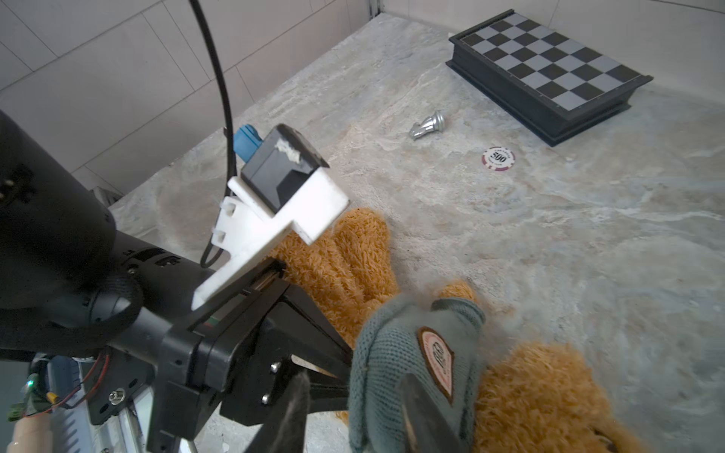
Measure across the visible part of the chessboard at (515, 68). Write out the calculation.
True size: about 25.9 cm
Edges: (451, 38), (611, 115)
Size in pixels = sqrt((611 - 451)^2 + (115 - 38)^2) = 178 px
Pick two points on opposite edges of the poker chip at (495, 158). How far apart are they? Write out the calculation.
True size: about 4.2 cm
Edges: (482, 158), (514, 158)
Size in pixels = 514 - 482 = 32 px
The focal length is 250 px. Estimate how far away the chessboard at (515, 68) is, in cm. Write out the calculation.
Distance from the camera = focal length * true size / size in pixels = 250 * 25.9 / 178 = 36.4 cm
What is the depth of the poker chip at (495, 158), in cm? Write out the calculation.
Distance from the camera = focal length * true size / size in pixels = 250 * 4.2 / 32 = 32.8 cm
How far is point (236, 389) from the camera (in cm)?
13.4
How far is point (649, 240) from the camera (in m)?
0.270
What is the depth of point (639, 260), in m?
0.263
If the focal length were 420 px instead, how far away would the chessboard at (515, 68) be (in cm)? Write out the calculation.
Distance from the camera = focal length * true size / size in pixels = 420 * 25.9 / 178 = 61.1 cm
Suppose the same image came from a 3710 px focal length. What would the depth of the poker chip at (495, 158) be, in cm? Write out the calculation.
Distance from the camera = focal length * true size / size in pixels = 3710 * 4.2 / 32 = 486.9 cm
